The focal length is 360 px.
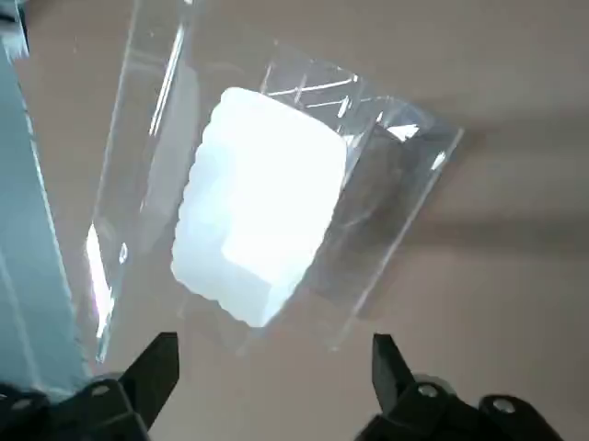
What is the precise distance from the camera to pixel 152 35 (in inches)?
17.56

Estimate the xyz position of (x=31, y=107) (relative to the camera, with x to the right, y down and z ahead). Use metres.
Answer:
(-0.423, -0.190, 0.566)

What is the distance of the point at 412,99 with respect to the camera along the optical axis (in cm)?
34.1

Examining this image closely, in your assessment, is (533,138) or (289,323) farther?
(289,323)

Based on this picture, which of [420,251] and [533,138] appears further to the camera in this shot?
[420,251]

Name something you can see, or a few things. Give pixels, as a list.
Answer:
- clear plastic holder (391, 211)

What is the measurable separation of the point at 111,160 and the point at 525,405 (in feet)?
1.844

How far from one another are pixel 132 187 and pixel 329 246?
0.304 m

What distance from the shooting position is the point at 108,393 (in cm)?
9.7

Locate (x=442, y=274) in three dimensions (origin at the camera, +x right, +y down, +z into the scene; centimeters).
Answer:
(15.1, 5.0, 36.8)

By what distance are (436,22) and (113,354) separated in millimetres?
685

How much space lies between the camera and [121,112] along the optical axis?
19.41 inches

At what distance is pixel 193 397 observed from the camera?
0.568 meters

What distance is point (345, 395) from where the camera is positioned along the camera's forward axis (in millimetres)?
451

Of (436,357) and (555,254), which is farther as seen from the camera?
(436,357)

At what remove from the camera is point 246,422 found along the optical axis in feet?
1.752

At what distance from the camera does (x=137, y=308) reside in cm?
57.4

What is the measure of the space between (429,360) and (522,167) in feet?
0.734
